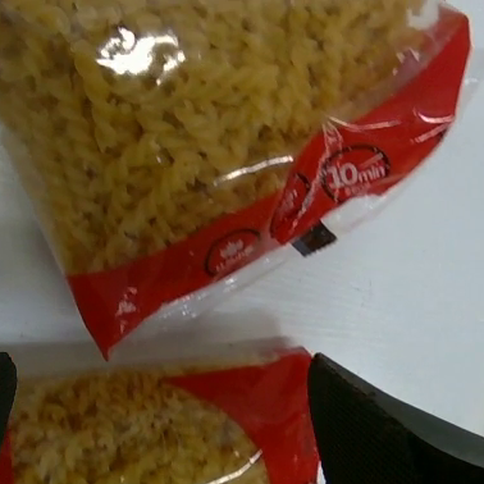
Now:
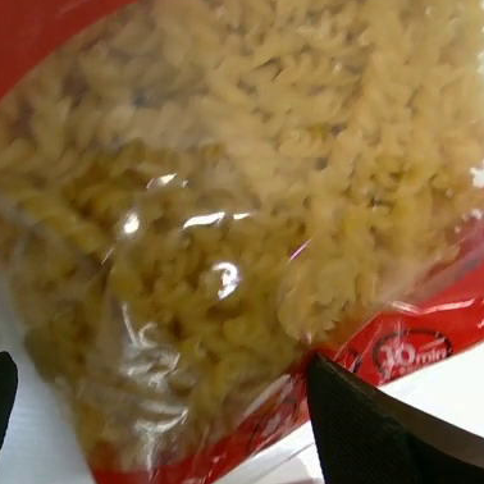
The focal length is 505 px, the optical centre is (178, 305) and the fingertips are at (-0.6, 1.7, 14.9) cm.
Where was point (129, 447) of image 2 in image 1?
[100, 250]
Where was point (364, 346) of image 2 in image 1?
[312, 175]
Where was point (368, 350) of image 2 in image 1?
[317, 179]
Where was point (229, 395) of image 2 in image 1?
[186, 195]
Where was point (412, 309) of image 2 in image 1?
[351, 125]
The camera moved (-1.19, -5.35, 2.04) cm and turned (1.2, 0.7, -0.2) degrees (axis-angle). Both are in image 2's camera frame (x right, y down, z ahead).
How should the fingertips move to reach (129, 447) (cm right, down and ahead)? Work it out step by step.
In image 1: (100, 250)
Lens distortion: small
Without the rotation = (100, 250) rotated by (-1.2, -0.7, 0.2) degrees = (94, 260)
Shift in y = 260 - 447 = -187 px
Pixels from centre = 260 - 305 = -45 px
Depth = (focal length * move down - pixels from centre * move ahead) / shift = (505 * (-5.35) - (-45) * 2.04) / (-187) = (-2701.75 - (-91.8)) / (-187) = -2609.95 / (-187) = 14.0 cm
Right of the camera = (x - centre x) * depth / focal length = (129 - 178) * 14.0 / 505 = -1.4 cm
Down from the camera = (y - centre y) * depth / focal length = (447 - 305) * 14.0 / 505 = 3.9 cm
Offset = (right, down, depth) - fingertips = (-1.4, 3.9, 14.0) - (-0.6, 1.7, 14.9) = (-0.8, 2.2, -0.9) cm
Between the fingers? yes
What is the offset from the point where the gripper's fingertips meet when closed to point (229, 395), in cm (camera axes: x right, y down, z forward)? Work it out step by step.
In image 1: (186, 195)
Lens distortion: small
Without the rotation = (186, 195) rotated by (-1.2, -0.7, 0.2) degrees = (180, 206)
Shift in y = 206 - 395 = -189 px
Pixels from centre = 206 - 305 = -99 px
Depth = (focal length * move down - pixels from centre * move ahead) / shift = (505 * (-5.35) - (-99) * 2.04) / (-189) = (-2701.75 - (-201.96)) / (-189) = -2499.79 / (-189) = 13.2 cm
Right of the camera = (x - centre x) * depth / focal length = (229 - 178) * 13.2 / 505 = 1.3 cm
Down from the camera = (y - centre y) * depth / focal length = (395 - 305) * 13.2 / 505 = 2.4 cm
Offset = (right, down, depth) - fingertips = (1.3, 2.4, 13.2) - (-0.6, 1.7, 14.9) = (1.9, 0.7, -1.7) cm
Between the fingers? yes
